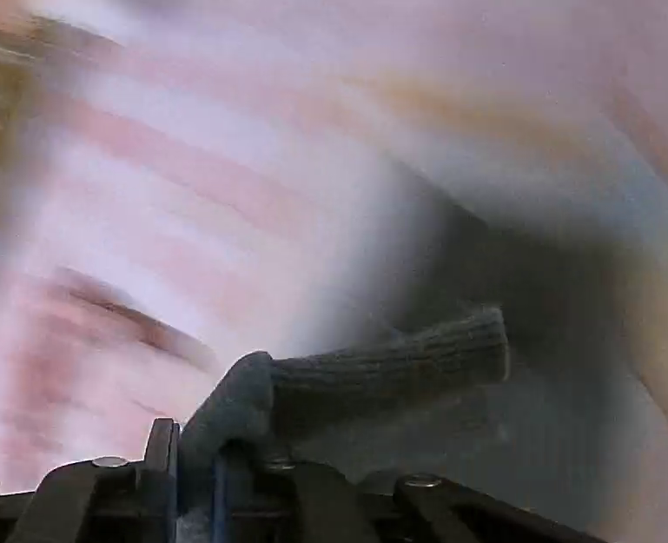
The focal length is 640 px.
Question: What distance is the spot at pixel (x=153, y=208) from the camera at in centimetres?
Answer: The spot at pixel (x=153, y=208) has a depth from the camera of 39.6cm.

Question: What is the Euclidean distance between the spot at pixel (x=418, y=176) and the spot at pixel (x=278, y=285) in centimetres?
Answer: The segment joining the spot at pixel (x=418, y=176) and the spot at pixel (x=278, y=285) has a length of 8.7cm.

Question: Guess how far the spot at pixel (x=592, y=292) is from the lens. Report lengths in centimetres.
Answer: The camera is separated from the spot at pixel (x=592, y=292) by 21.8cm.

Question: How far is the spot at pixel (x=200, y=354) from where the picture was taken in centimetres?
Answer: The spot at pixel (x=200, y=354) appears at a camera distance of 33.6cm.

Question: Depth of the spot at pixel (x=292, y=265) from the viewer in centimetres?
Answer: The camera sees the spot at pixel (x=292, y=265) at a depth of 31.1cm.

